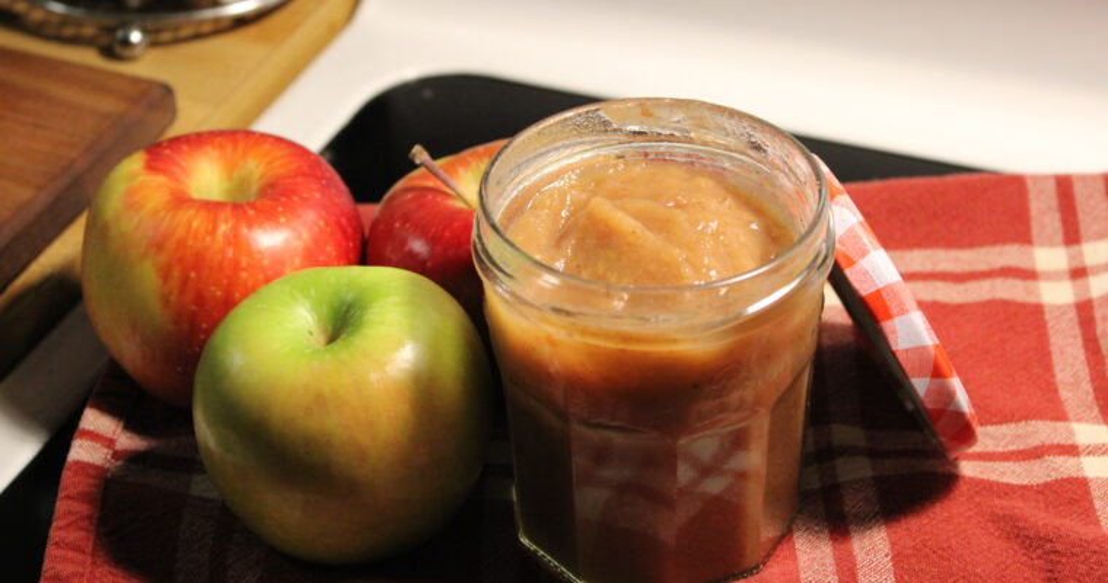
Does the green apple @ (x=344, y=410) fit in 5 inches of space side to side? (yes/no)
=> Yes.
Longest side of the red apple @ (x=204, y=244) — how long?
=> 3 inches.
The jar rim @ (x=681, y=287) or the red and white plaid cloth @ (x=859, y=430): which one is farther away from the camera?
=> The red and white plaid cloth.
Find the distance between the red apple @ (x=204, y=244) and the camera.
=> 19 inches.
